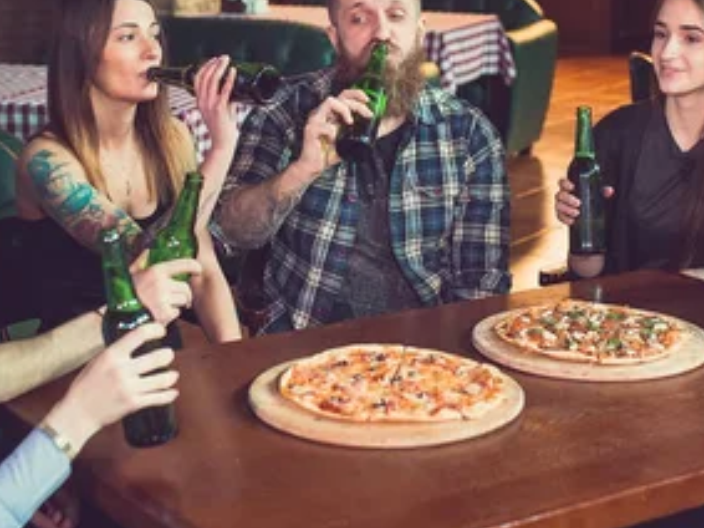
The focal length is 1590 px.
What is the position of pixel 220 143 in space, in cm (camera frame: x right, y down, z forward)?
(-23, -21, 281)

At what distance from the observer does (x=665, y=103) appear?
10.1 ft

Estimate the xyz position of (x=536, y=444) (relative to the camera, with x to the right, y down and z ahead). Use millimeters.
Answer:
(217, 212, 1873)

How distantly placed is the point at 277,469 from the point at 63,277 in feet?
4.42

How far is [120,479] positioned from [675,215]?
5.06 ft

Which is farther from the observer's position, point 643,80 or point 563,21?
point 563,21

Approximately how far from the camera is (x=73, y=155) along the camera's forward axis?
9.75ft

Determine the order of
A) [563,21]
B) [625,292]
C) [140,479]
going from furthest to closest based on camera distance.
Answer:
[563,21], [625,292], [140,479]

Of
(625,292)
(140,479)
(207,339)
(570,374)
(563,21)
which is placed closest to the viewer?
(140,479)

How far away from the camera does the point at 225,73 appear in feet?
8.99

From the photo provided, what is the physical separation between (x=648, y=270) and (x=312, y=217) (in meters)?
0.63

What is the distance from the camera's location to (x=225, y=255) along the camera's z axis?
147 inches

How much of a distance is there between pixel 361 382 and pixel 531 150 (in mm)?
6275

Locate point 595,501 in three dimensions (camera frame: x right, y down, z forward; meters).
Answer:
(0.26, 0.25, 1.70)

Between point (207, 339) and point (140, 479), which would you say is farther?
point (207, 339)

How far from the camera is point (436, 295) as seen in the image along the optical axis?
2.96 meters

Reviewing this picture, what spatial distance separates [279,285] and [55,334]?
2.92 ft

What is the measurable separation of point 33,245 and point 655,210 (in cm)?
119

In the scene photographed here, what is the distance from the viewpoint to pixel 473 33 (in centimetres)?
684

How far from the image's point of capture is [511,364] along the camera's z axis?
2163 millimetres

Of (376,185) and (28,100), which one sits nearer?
(376,185)

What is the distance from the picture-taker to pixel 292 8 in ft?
23.6

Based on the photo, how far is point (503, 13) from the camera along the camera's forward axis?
25.2ft
